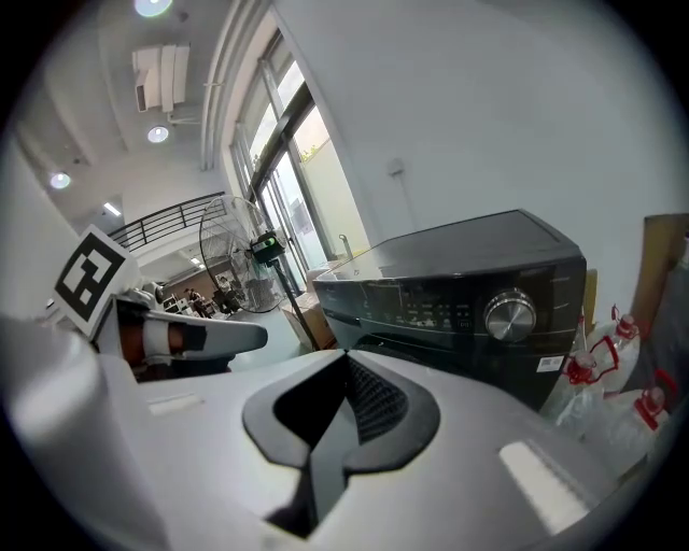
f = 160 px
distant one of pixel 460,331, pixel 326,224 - pixel 326,224
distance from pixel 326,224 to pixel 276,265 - 1111 mm
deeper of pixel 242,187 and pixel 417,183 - pixel 242,187
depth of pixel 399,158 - 811 mm
